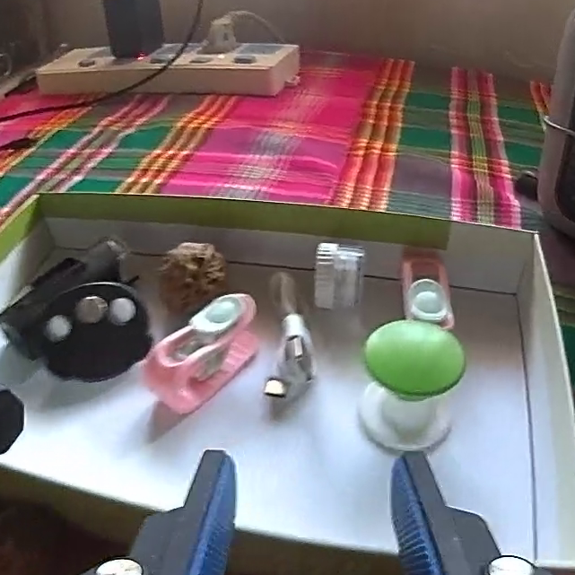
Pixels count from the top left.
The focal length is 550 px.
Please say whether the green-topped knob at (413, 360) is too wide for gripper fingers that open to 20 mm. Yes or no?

yes

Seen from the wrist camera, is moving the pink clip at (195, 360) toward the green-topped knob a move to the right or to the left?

right

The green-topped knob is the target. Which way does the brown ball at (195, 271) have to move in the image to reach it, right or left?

right

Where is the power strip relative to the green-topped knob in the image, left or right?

left

